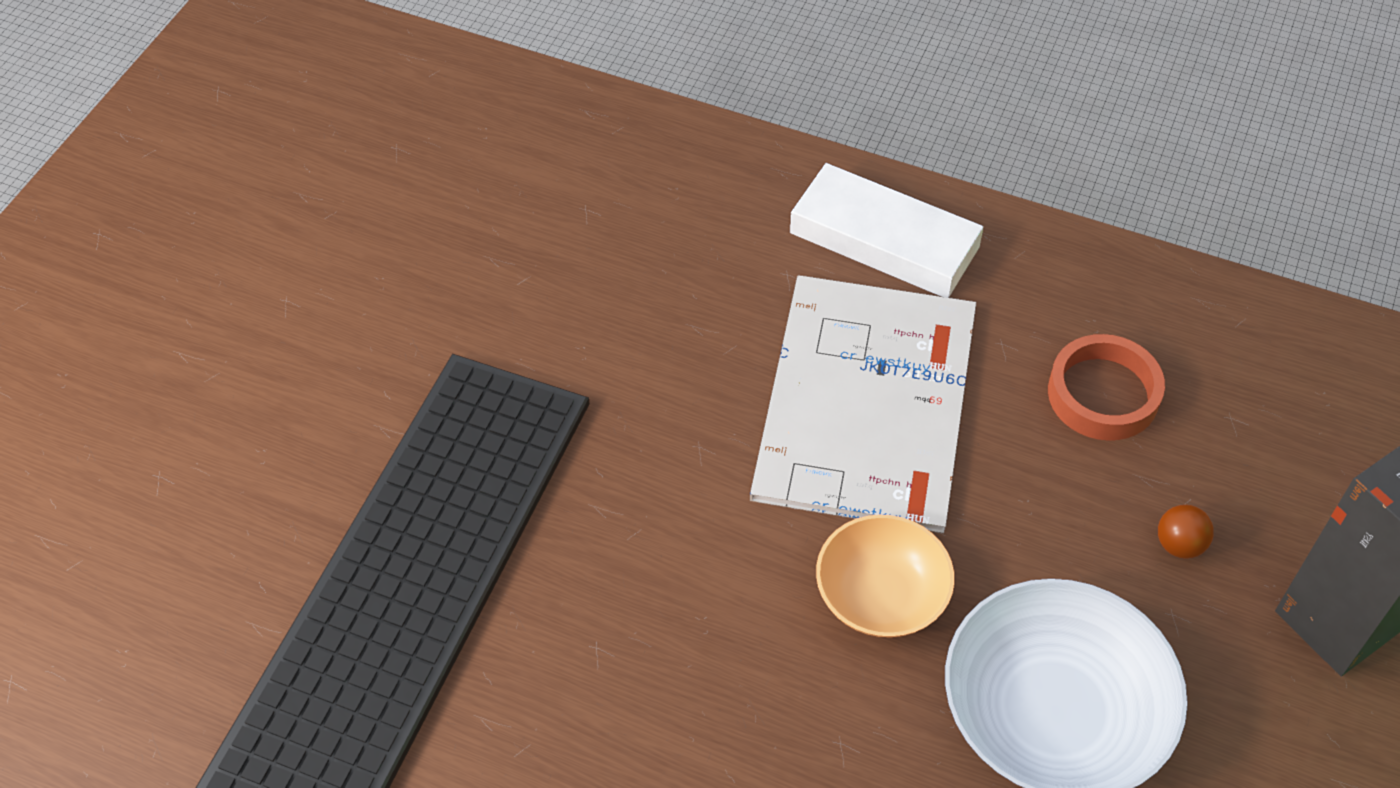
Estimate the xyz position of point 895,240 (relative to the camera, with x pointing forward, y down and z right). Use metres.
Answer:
(1.478, -0.138, 0.176)

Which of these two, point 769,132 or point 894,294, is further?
point 769,132

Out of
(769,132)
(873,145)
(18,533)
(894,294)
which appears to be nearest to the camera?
(18,533)

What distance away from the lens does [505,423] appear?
4.546 feet

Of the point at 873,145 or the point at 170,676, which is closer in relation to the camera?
the point at 170,676

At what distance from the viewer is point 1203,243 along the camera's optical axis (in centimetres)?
248.1

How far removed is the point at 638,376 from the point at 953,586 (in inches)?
13.29

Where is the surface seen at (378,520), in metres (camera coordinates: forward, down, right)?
(1.333, 0.102, -0.260)

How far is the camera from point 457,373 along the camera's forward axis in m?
1.42

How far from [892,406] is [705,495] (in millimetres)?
179

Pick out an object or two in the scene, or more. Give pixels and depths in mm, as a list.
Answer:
- ball [1185, 531]: 1293 mm
- box [886, 230]: 1485 mm

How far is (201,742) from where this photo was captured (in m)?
1.24

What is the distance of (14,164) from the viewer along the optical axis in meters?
2.60

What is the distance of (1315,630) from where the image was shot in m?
1.26

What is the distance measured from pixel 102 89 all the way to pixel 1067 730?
2.06m

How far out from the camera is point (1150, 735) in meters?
1.22

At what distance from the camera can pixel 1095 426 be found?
137.7 cm

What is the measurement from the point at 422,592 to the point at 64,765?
0.958ft
